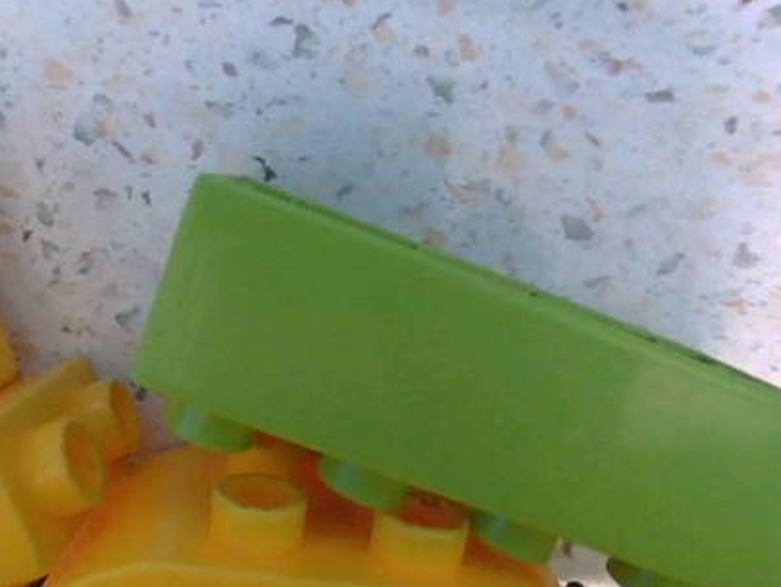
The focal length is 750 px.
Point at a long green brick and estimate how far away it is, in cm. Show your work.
Pixel: (308, 328)
Opposite edges: (464, 504), (544, 293)
Span in the image = √((544 - 464)² + (504 - 293)²) = 226 px
True span ≈ 1.9 cm
Distance = focal length · true span / span in the image = 750 · 1.9 / 226 = 6.3 cm
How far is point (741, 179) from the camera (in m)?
0.090
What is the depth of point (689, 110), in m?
0.088
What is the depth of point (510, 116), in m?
0.088
